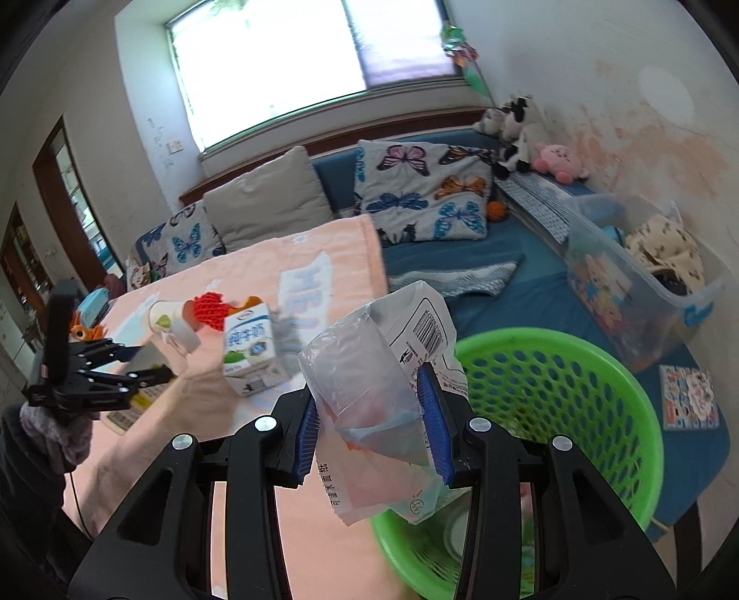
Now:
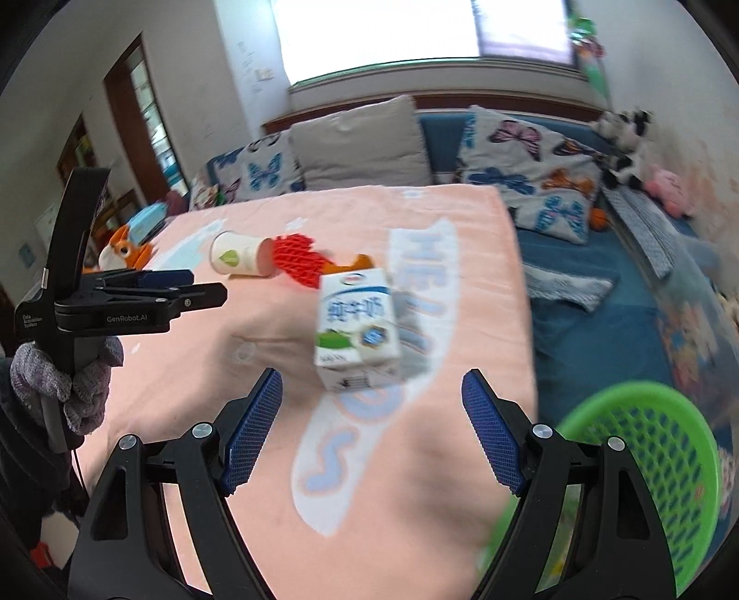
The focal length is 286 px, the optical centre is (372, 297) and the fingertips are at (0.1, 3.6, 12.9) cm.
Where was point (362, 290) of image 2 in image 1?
[251, 321]
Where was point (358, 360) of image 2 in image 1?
[248, 366]
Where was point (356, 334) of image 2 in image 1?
[247, 350]
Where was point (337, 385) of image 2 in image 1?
[244, 390]
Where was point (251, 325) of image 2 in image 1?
[187, 367]
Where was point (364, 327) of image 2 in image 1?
[252, 344]
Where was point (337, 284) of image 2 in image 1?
[235, 321]
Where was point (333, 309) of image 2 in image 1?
[232, 337]
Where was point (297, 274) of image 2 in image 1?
[213, 323]
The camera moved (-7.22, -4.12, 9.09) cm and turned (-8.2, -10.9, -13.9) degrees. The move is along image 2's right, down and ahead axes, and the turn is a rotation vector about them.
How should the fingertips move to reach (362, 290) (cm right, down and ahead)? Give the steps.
In image 1: (251, 321)
Lens distortion: too large to triangulate
Depth by eye ~ 25.7 cm
Right of the camera = (x - centre x) * depth / focal length = (362 - 372) * 25.7 / 286 = -0.9 cm
Down from the camera = (y - centre y) * depth / focal length = (290 - 297) * 25.7 / 286 = -0.6 cm
From the fingertips = (right, down, depth) - fingertips = (-0.9, -0.6, 25.7) - (0.1, 3.6, 12.9) = (-1.0, -4.2, 12.8) cm
If I closed now, would that point be between the fingertips? no
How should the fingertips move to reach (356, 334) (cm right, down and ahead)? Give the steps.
In image 1: (247, 350)
Lens distortion: too large to triangulate
Depth by eye ~ 22.0 cm
Right of the camera = (x - centre x) * depth / focal length = (356 - 372) * 22.0 / 286 = -1.2 cm
Down from the camera = (y - centre y) * depth / focal length = (334 - 297) * 22.0 / 286 = 2.8 cm
From the fingertips = (right, down, depth) - fingertips = (-1.2, 2.8, 22.0) - (0.1, 3.6, 12.9) = (-1.3, -0.8, 9.1) cm
If I closed now, would that point be between the fingertips? no
